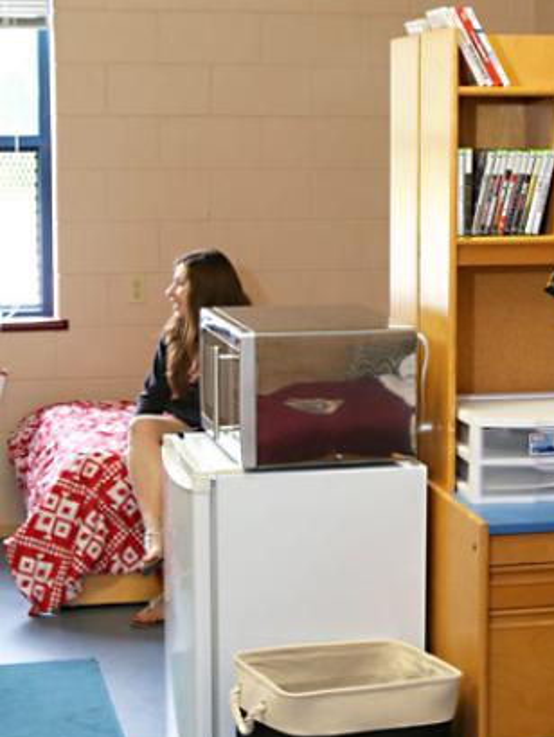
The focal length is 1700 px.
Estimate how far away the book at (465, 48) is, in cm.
366.0
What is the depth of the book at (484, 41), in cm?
367.8
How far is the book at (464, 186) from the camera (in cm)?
371.1
